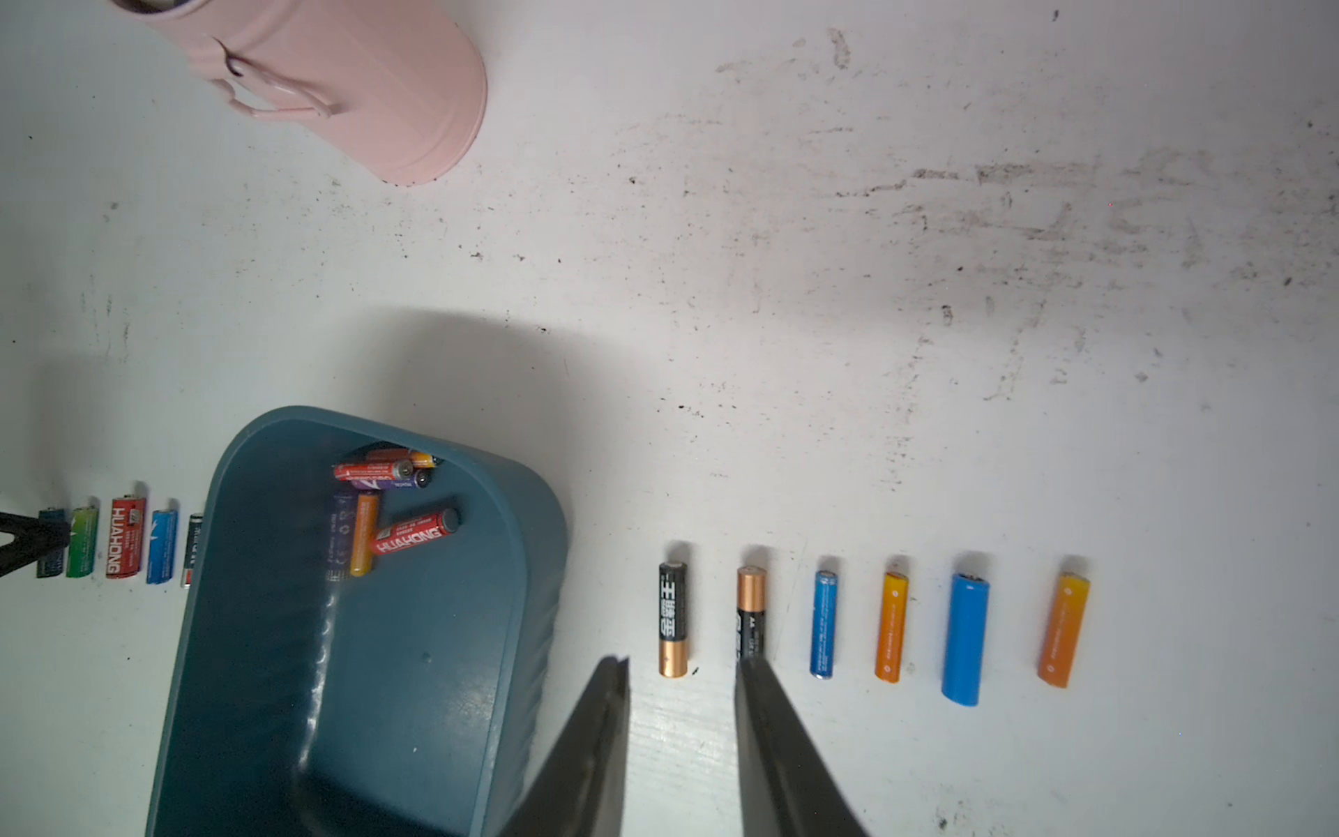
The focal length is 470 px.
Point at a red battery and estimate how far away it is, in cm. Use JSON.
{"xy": [429, 527], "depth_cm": 24.7}
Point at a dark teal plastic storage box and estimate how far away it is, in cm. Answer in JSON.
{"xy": [356, 699], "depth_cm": 26.7}
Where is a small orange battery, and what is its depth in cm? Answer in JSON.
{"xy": [369, 498], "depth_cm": 26.2}
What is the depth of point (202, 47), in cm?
17.4
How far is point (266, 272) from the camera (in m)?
0.291
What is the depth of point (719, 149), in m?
0.238
